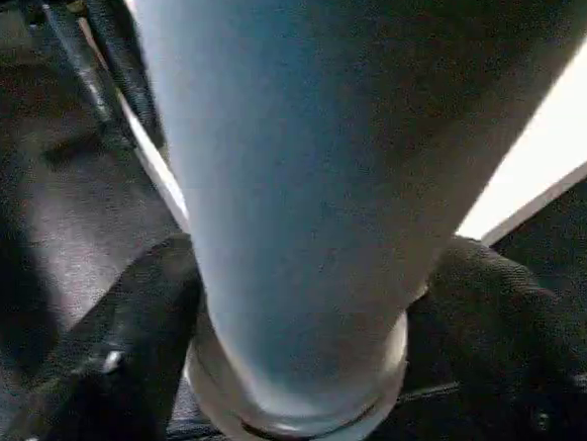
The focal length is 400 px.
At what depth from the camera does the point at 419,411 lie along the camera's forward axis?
14.9 centimetres

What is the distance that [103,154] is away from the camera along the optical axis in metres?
0.206

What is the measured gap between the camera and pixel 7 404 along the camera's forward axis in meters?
0.140

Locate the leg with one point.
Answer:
(297, 175)

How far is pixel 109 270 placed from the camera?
171 millimetres

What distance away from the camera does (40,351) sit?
5.89 inches
